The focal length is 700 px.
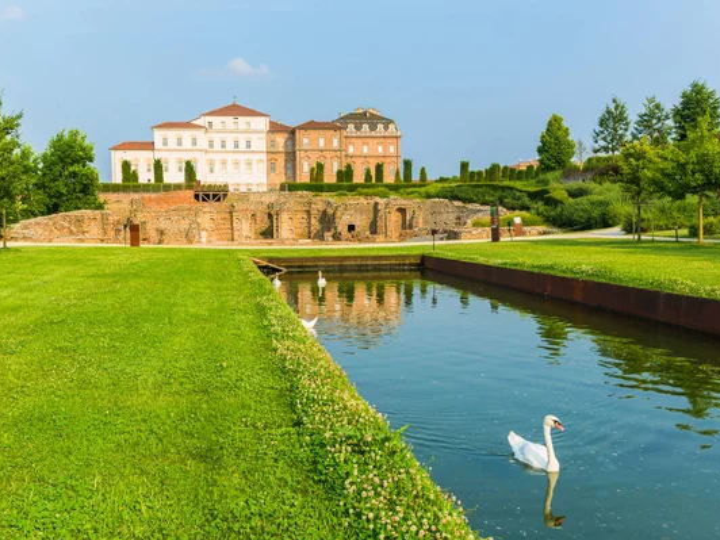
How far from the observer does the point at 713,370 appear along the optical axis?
11.7 metres

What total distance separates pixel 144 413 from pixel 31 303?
8.61 metres

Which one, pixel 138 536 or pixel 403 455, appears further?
pixel 403 455

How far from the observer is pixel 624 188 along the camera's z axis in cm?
3770

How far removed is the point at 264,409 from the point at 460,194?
197 feet

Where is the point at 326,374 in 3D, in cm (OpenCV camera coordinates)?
(-38, 120, 808)

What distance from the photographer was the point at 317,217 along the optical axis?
203 ft

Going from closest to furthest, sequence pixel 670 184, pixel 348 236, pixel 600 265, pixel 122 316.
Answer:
pixel 122 316 < pixel 600 265 < pixel 670 184 < pixel 348 236

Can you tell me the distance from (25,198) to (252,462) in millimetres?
53308

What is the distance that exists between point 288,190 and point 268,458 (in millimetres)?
73196

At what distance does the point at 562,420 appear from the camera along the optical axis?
30.2 ft

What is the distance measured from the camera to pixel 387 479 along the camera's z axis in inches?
197

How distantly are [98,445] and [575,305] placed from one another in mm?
15942

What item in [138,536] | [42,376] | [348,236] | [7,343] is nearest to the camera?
[138,536]

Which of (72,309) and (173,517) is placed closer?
(173,517)

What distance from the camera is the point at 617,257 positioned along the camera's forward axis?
82.3ft

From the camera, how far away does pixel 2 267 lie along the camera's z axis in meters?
21.9

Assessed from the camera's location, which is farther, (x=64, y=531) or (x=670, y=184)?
(x=670, y=184)

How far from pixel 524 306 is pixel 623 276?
2765mm

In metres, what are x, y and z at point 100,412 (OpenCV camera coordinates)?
(-2.45, 1.34, 6.62)

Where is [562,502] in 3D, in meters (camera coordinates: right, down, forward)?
(1.90, 2.19, 6.63)

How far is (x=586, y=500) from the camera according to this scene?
262 inches

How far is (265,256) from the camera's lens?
111ft
